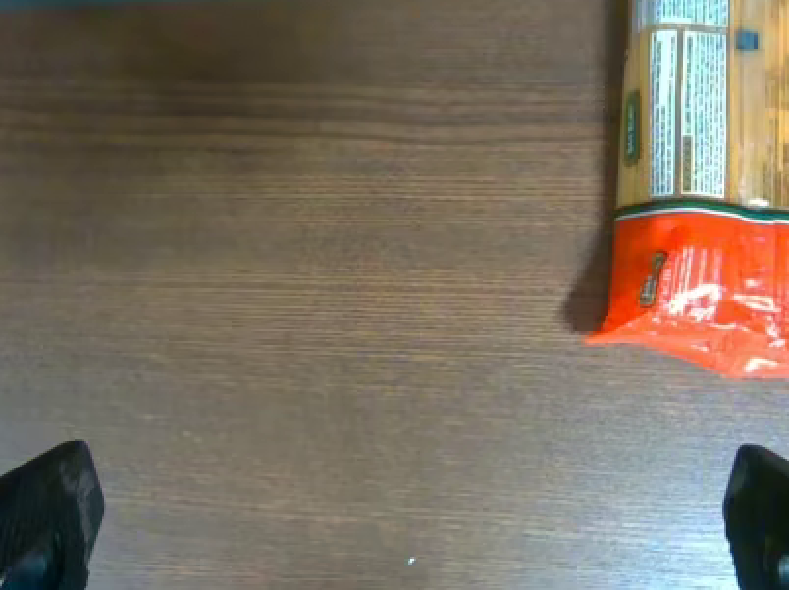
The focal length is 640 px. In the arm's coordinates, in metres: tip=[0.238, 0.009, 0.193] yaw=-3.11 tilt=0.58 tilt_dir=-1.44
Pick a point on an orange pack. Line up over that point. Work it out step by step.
Orange pack: at (715, 253)
Spot straight below the gripper: (445, 385)
Error right in the image ≈ 0.110 m
Error up in the image ≈ 0.056 m
Image right, in the arm's axes = (cos(yaw), sin(yaw)) = (cos(-3.11), sin(-3.11)) = (-1.000, -0.032)
Image up, in the arm's axes = (-sin(yaw), cos(yaw)) = (0.032, -1.000)
Move = error right × image right + error up × image up = 0.110 × (-1.000, -0.032) + 0.056 × (0.032, -1.000) = (-0.108, -0.060) m
Target = tip + move = (0.238, 0.009) + (-0.108, -0.060) = (0.130, -0.051) m
Length of the move = √((-0.108)² + (-0.060)²) = 0.124 m
Lined up before the move (within 0.02 m)? 0.124 ≥ 0.02, so no
